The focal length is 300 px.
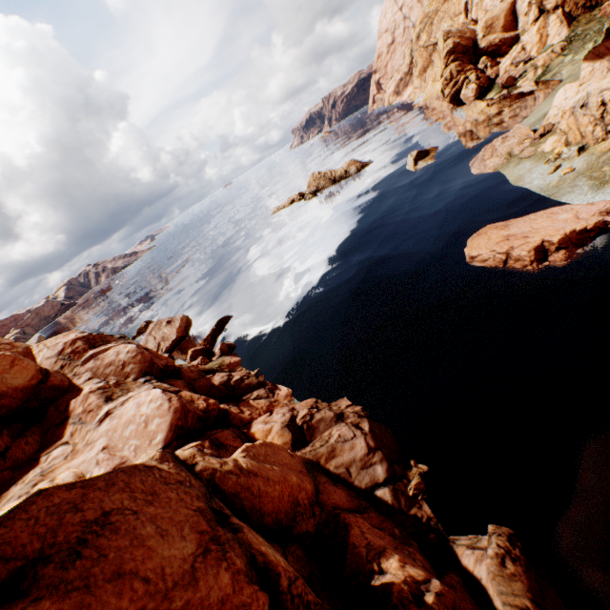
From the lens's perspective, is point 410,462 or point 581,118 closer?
point 410,462

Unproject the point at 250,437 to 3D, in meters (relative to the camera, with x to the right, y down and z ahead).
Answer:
(-1.61, 3.88, 8.95)

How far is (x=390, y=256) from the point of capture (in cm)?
1780

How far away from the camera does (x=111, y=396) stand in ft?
30.5

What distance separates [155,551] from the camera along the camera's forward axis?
299 cm

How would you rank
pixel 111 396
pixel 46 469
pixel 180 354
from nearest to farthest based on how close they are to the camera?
pixel 46 469
pixel 111 396
pixel 180 354

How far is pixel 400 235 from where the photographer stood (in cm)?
1930

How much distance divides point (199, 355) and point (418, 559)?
1520 centimetres

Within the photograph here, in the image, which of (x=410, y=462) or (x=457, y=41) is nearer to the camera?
(x=410, y=462)

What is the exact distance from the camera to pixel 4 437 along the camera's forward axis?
8430 millimetres

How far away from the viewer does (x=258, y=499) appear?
514 centimetres

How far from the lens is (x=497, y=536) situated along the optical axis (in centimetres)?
598

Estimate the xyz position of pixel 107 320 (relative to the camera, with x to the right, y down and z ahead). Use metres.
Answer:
(-34.27, 2.72, 52.84)

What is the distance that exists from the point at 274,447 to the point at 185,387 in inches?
256

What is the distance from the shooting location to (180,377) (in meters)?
13.9

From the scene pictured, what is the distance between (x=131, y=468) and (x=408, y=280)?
13.6m

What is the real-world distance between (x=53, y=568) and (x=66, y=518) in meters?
0.48

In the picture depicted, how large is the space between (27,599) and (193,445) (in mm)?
5011

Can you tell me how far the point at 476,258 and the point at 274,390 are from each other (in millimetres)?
10371

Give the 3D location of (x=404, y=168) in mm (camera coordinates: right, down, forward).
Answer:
(10026, -13768, 30703)

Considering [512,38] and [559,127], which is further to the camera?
[512,38]

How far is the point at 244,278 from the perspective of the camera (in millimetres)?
29562

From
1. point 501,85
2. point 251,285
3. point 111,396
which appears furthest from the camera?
point 501,85
